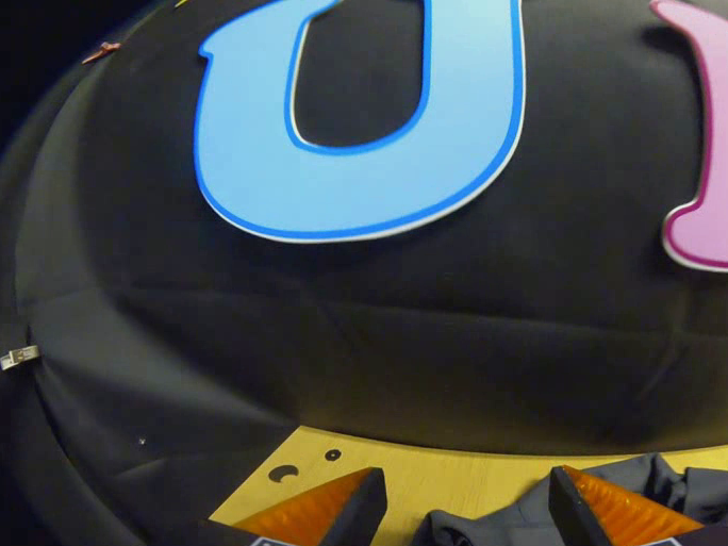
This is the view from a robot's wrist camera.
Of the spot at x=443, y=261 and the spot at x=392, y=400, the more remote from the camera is the spot at x=392, y=400.
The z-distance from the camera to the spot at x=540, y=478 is 0.299 m.
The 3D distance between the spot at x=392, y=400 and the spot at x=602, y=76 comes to 0.391 m.
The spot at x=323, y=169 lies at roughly 0.251 m from the camera.
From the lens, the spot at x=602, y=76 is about 0.153 m away.
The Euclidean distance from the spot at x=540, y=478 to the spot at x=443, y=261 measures 0.328 m.
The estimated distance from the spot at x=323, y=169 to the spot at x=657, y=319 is 0.292 m.
